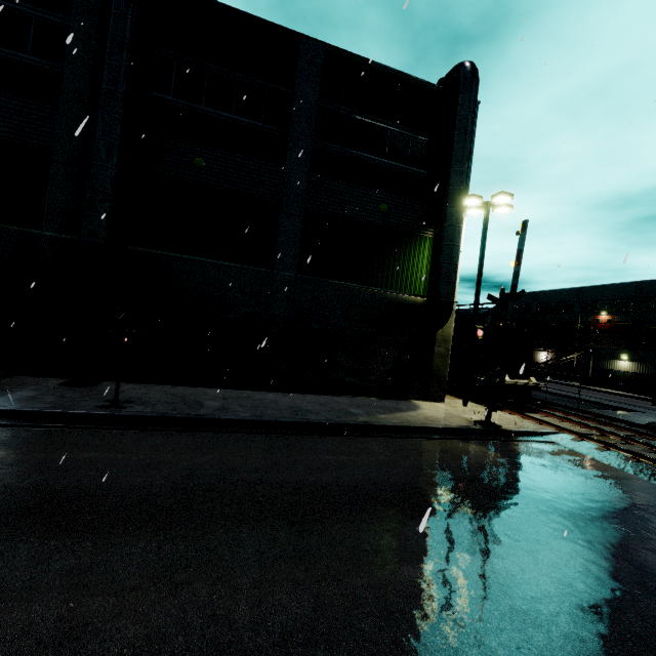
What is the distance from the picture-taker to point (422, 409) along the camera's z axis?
13750 mm

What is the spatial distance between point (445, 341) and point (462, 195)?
6.70 metres

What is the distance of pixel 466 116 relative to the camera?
14.5 metres

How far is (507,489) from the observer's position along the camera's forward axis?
7277 millimetres

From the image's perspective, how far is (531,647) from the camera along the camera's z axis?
11.1 feet

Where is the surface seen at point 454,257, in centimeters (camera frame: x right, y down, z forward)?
(557, -309, 1443)

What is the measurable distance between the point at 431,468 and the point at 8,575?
742 centimetres

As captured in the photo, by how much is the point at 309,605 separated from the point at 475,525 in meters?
3.43

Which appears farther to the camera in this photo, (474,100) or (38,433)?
(474,100)

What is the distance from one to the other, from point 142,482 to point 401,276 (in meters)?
12.9

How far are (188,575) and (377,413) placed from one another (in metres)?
8.89

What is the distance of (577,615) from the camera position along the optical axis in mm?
3879

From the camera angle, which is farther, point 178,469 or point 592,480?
point 592,480

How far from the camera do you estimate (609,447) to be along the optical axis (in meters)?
11.0

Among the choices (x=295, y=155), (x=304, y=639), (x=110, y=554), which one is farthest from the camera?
(x=295, y=155)

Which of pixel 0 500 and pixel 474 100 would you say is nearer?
pixel 0 500

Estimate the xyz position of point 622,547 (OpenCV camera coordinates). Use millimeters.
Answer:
(4910, 3663, 5465)

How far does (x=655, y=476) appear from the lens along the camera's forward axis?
30.0ft

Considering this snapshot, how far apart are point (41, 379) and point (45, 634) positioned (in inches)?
424

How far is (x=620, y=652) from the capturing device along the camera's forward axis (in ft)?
11.3

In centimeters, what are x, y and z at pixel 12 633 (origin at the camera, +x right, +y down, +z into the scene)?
(-277, 269, 289)

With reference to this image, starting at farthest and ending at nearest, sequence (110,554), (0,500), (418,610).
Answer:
(0,500) → (110,554) → (418,610)

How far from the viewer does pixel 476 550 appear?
16.1 feet
